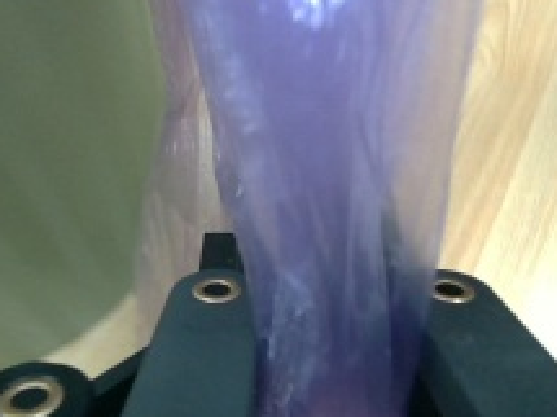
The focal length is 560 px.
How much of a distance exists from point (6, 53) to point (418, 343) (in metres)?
0.110

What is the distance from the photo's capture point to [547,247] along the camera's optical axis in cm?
21.9

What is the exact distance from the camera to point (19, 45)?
4.99 inches

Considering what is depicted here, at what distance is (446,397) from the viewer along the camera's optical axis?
6.4cm

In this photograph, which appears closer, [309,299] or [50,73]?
[309,299]

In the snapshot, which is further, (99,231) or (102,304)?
(102,304)

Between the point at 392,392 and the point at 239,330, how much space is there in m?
0.024

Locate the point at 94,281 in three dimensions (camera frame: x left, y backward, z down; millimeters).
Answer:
(65, -196, 26)

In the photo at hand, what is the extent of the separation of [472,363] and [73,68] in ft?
0.400

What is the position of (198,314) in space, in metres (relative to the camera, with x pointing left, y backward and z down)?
(0.010, -0.071, 0.013)

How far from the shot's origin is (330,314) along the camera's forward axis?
0.263 feet

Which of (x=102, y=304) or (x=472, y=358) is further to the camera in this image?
(x=102, y=304)

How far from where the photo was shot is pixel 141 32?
0.545 ft

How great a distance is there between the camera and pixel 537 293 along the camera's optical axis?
0.208 metres

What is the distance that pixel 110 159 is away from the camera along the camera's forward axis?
173 mm

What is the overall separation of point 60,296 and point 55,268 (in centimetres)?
1.4

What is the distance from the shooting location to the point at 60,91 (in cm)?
14.3
